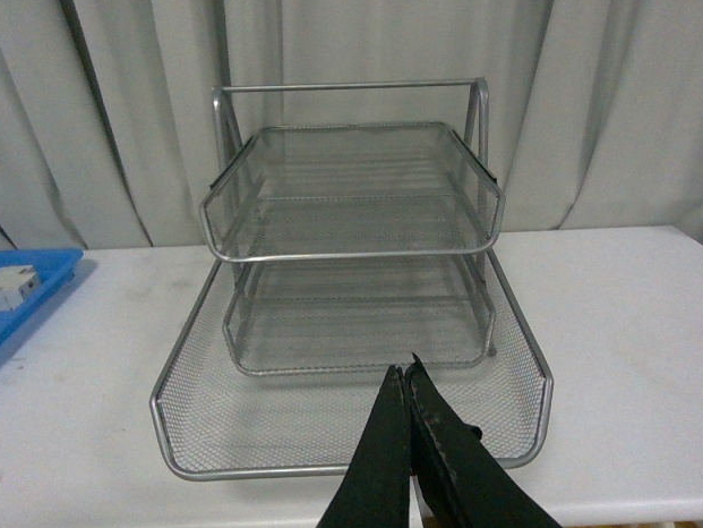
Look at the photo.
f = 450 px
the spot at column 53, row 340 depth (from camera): 54.5 cm
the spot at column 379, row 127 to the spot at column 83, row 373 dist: 48.5 cm
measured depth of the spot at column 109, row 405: 45.2 cm
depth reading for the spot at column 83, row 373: 49.3 cm
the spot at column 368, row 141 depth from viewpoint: 65.4 cm
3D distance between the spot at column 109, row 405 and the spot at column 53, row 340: 15.9 cm
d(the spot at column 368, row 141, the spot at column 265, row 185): 16.7 cm
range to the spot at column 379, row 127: 64.0 cm
